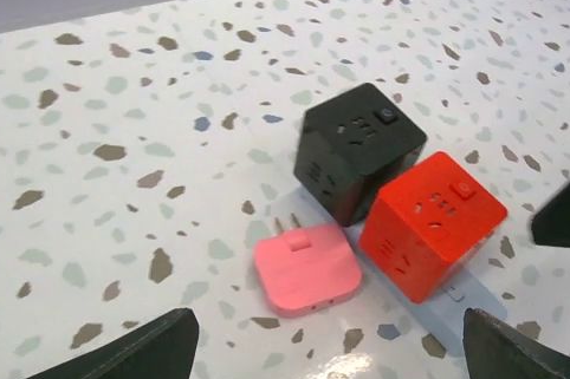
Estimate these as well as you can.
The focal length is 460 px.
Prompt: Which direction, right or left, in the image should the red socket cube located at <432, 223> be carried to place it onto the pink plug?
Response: left

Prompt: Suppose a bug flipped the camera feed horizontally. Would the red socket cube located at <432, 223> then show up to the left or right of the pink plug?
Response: left

